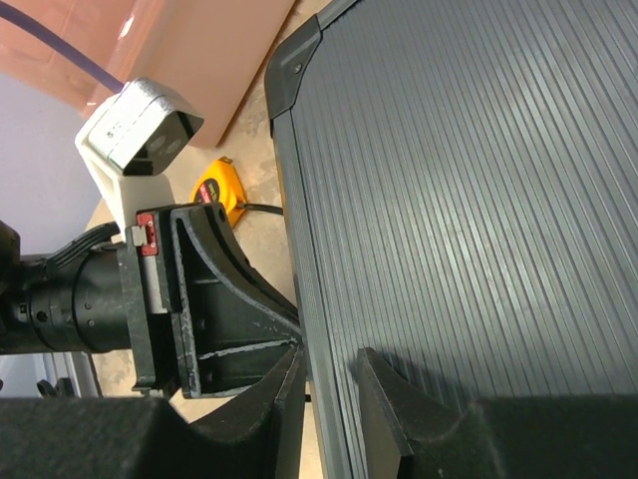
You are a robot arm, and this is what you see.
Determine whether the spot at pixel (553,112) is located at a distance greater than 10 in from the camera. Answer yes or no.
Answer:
no
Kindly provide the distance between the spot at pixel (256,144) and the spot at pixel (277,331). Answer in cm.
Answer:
20.7 cm
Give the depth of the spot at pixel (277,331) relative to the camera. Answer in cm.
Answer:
23.5 cm
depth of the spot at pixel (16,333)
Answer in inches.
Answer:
9.1 in
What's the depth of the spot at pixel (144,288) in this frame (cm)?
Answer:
21.3 cm
